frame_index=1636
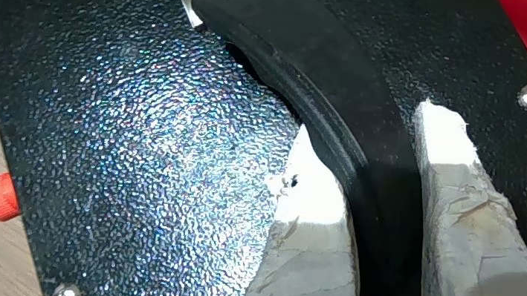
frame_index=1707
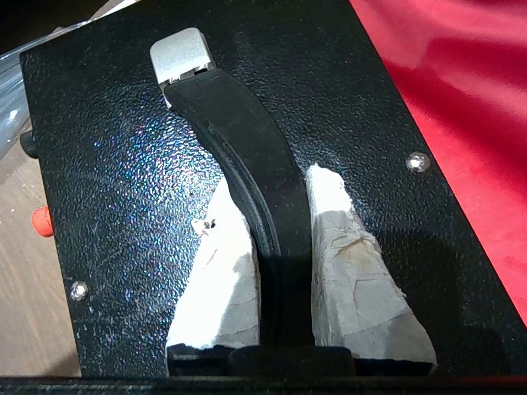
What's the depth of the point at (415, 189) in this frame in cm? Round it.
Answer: It's roughly 15 cm from the lens.
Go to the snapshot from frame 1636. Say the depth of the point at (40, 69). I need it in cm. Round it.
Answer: Looks like 17 cm.
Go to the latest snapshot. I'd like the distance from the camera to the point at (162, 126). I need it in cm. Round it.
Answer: The point at (162, 126) sits about 16 cm away.
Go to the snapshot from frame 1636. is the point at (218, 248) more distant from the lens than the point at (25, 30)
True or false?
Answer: False.
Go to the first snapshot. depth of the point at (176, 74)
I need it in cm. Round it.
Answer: Maybe 16 cm.
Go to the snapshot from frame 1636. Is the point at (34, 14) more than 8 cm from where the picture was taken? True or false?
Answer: True.
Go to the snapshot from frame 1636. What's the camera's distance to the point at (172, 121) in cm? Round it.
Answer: About 16 cm from the camera.
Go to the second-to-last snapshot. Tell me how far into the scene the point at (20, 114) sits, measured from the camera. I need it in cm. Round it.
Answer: About 17 cm from the camera.
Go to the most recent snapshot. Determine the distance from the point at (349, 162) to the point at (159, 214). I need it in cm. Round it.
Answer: roughly 9 cm
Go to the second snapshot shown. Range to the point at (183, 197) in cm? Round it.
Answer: Approximately 15 cm.
